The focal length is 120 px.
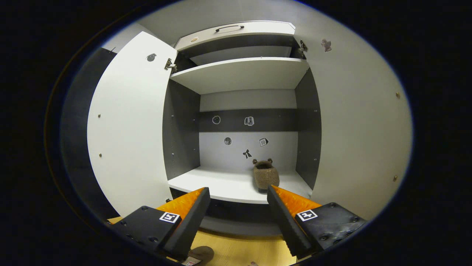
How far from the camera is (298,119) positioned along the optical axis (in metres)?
0.490

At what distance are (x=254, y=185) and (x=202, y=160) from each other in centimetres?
34.6

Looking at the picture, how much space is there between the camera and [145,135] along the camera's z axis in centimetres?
27.4

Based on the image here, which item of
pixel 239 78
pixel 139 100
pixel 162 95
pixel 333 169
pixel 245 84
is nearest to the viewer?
pixel 333 169

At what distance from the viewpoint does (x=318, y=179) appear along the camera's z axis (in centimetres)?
21.7

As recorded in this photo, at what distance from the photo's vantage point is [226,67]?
33.6cm

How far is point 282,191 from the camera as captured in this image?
4.68 inches

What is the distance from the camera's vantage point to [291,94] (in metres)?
0.505

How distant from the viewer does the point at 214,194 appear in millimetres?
310

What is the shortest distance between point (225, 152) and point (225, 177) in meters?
0.162

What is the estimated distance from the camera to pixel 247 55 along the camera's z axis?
1.442ft

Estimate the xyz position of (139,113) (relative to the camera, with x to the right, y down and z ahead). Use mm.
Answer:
(-281, -75, 250)

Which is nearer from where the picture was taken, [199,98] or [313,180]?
[313,180]

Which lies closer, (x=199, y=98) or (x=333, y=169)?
(x=333, y=169)

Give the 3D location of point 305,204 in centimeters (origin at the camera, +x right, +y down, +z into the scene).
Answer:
(6.5, 7.4, 8.0)

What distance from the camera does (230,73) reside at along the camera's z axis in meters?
0.382

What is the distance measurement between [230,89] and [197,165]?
1.575ft

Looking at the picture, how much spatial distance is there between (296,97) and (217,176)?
542mm

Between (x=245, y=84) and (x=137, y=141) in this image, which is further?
(x=245, y=84)

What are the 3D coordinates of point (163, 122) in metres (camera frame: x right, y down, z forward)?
(-0.259, -0.054, 0.358)

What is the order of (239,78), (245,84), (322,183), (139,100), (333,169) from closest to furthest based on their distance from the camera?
(333,169) → (322,183) → (139,100) → (239,78) → (245,84)

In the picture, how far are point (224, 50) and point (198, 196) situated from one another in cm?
58.5

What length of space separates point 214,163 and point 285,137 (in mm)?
391
